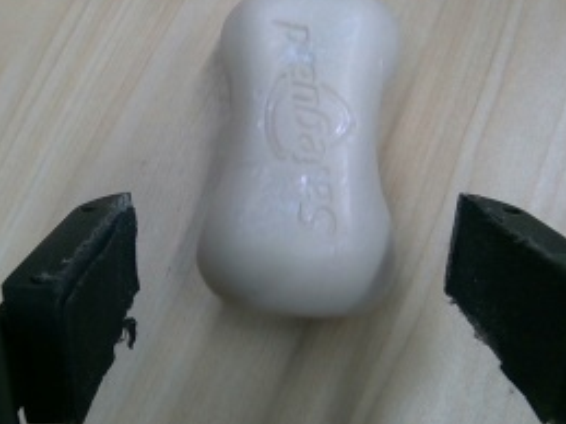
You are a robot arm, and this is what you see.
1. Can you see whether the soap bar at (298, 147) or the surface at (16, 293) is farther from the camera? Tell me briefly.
It would be the soap bar at (298, 147).
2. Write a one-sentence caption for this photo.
A pale Safeguard soap bar lies on a light wood-grain surface between two black gripper fingers.
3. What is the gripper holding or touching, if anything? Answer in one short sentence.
The gripper is open and doesn't appear to be holding anything.
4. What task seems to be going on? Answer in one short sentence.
The gripper seems to be lined up to pick up a bar of soap.
